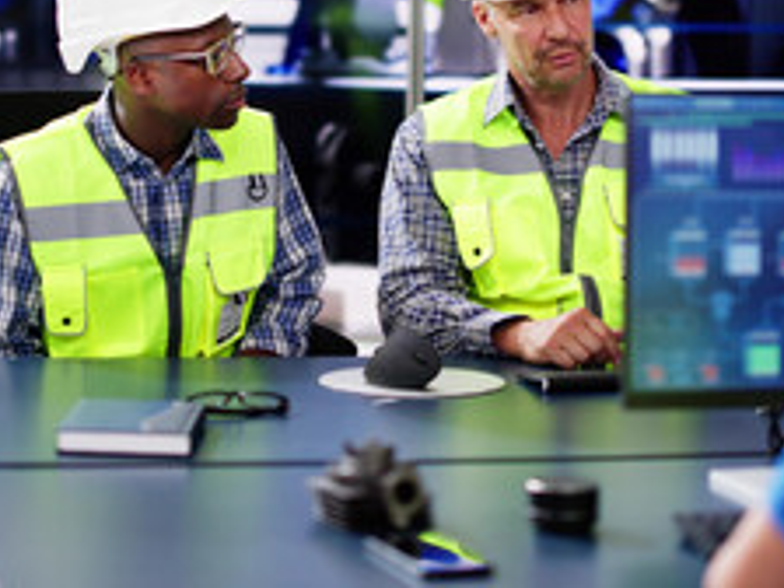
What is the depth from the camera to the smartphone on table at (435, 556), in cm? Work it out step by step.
Edge pixels: (364, 542), (492, 572)
Physical span across the view ≈ 11.9 cm
Span in the image = sqrt((492 - 364)^2 + (572 - 542)^2) = 131 px
Focal length ≈ 1800 px
Depth = focal length * physical span / span in the image = 1800 * 11.9 / 131 = 163.5 cm
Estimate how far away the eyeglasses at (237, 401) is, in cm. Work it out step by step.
Edge pixels: (185, 399), (290, 402)
Physical span across the view ≈ 13.4 cm
Span in the image = sqrt((290 - 185)^2 + (402 - 399)^2) = 105 px
Depth = focal length * physical span / span in the image = 1800 * 13.4 / 105 = 229.7 cm
